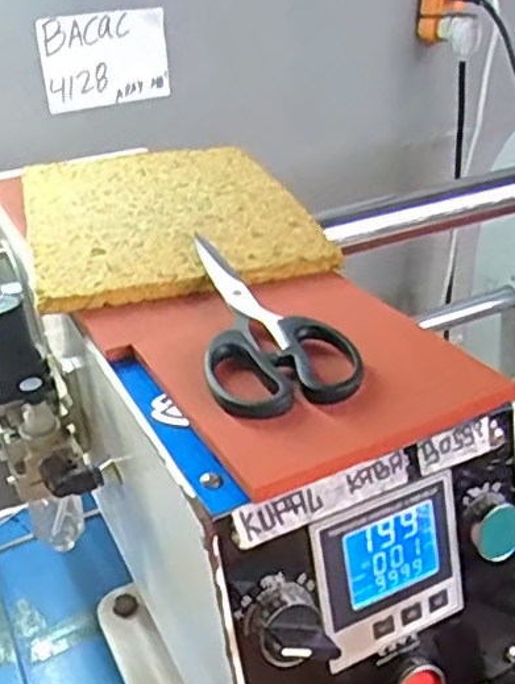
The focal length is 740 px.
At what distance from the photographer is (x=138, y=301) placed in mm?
414

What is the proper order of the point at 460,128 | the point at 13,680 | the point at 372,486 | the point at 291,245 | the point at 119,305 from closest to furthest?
the point at 372,486 → the point at 119,305 → the point at 291,245 → the point at 13,680 → the point at 460,128

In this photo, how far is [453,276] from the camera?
1.231 meters

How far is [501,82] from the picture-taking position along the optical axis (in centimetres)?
102.3

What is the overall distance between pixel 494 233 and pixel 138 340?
2.710 ft

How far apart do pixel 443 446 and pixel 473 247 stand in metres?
0.876

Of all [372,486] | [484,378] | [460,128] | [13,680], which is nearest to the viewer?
[372,486]

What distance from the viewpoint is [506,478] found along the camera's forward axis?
1.124 feet

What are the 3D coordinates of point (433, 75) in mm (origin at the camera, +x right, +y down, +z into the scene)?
(253, -383, 1076)

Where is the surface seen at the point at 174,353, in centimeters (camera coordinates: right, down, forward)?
(-4.1, 0.6, 36.8)

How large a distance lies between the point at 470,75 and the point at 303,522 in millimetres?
924

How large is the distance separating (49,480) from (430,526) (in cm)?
20.7

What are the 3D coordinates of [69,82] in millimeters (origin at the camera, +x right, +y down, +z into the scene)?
(-219, -302, 864)

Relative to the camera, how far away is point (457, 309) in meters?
1.242

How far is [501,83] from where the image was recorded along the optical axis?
1023 mm

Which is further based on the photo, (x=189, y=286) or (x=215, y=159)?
(x=215, y=159)

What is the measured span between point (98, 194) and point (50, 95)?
1.254 ft

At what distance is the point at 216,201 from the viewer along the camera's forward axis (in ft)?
1.704

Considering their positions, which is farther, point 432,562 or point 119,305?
point 119,305

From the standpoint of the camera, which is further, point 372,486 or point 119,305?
point 119,305

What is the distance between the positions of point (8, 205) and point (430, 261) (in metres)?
0.841

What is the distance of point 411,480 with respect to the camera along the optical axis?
0.318 meters

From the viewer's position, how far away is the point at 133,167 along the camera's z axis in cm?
59.4
